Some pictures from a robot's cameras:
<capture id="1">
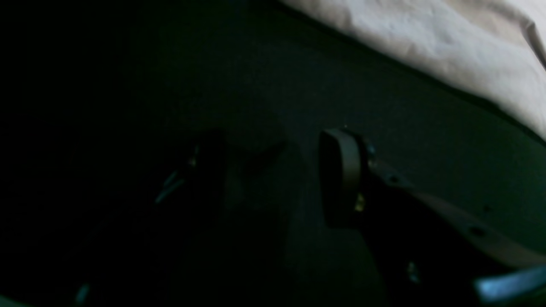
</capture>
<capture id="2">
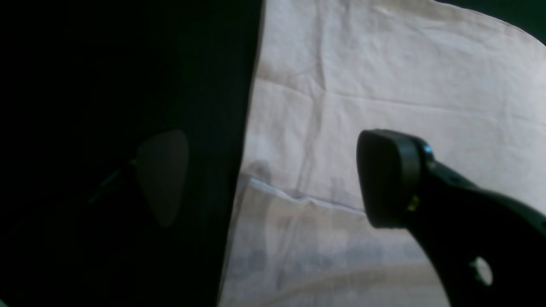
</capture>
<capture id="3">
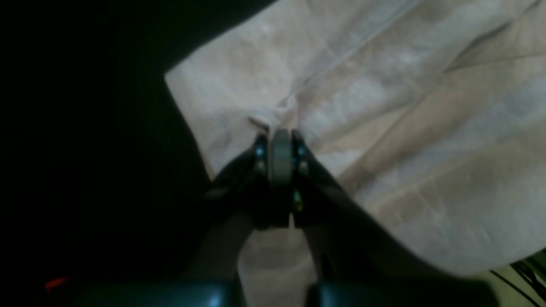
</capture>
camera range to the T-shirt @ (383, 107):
5.3 inches
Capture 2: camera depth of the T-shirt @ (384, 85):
9.1 inches
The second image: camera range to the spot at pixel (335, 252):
9.1 inches
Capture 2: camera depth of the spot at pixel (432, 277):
9.5 inches
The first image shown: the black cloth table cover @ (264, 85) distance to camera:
5.1 inches
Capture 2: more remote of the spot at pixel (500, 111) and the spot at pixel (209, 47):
the spot at pixel (500, 111)
